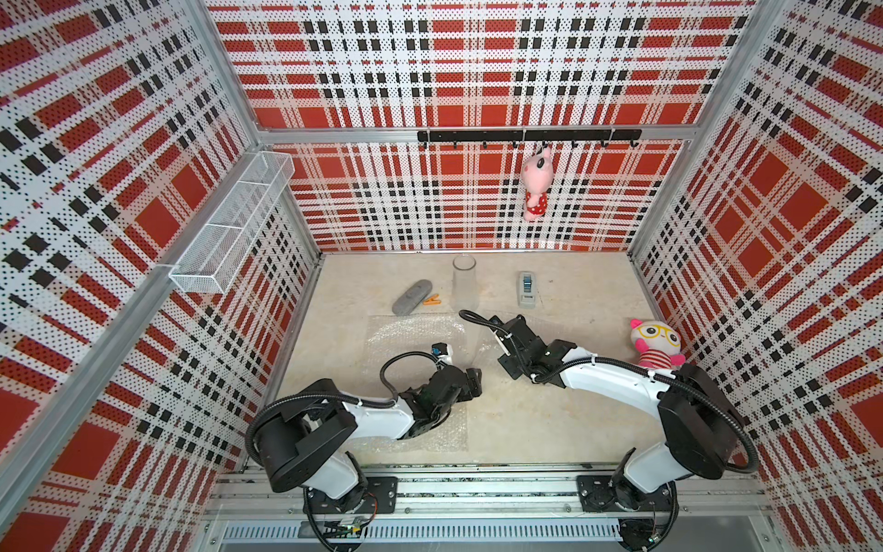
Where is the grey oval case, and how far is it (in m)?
(409, 300), 1.061 m
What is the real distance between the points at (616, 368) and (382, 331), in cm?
68.0
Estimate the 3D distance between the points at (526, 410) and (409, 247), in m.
0.726
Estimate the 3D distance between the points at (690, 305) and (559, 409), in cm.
50.0
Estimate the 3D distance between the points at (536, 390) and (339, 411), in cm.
56.9
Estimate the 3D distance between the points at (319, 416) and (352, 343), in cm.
50.0
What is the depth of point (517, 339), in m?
0.671
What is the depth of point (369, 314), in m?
1.073
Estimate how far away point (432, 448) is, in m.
0.810
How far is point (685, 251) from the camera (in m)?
1.003
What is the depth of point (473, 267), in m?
0.930
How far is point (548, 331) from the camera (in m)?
1.013
